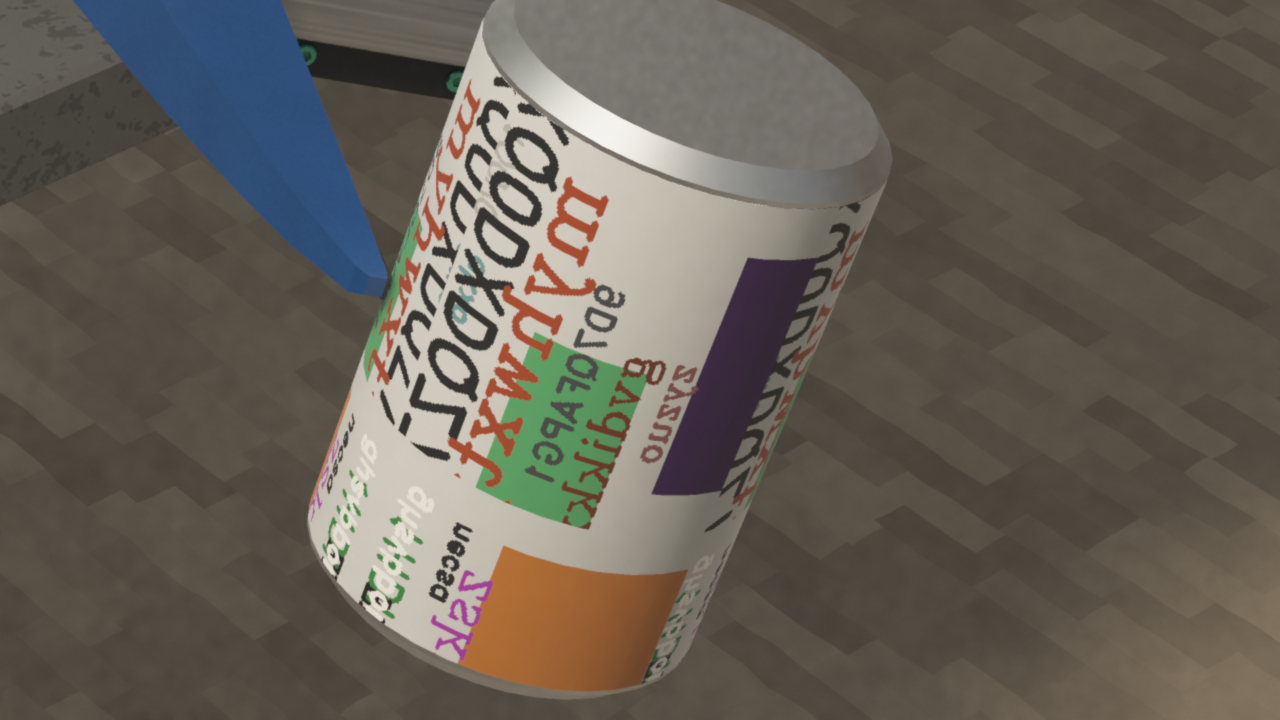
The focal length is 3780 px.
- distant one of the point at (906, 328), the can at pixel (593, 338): the point at (906, 328)
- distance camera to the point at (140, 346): 7.3 ft
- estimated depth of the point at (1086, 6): 8.3 ft
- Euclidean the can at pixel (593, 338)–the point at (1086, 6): 6.4 ft
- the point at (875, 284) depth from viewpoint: 7.5 ft
